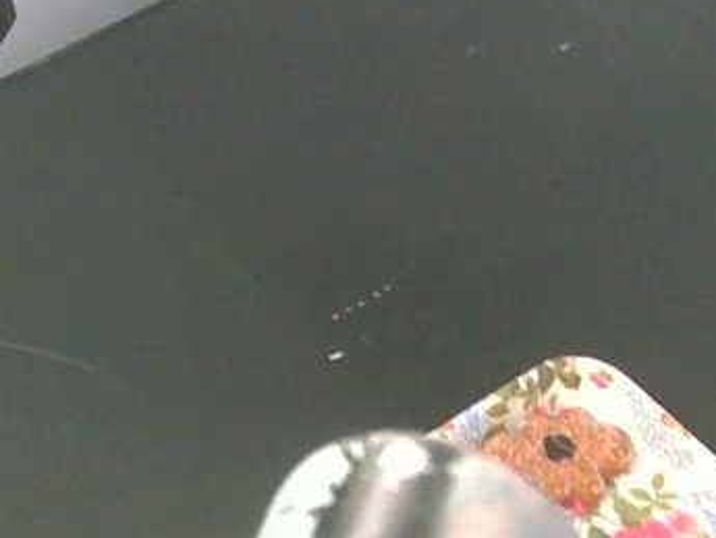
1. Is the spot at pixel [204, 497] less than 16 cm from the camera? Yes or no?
No.
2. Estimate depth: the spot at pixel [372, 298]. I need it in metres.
Around 0.391 m.
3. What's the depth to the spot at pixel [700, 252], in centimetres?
Around 39.4 cm.
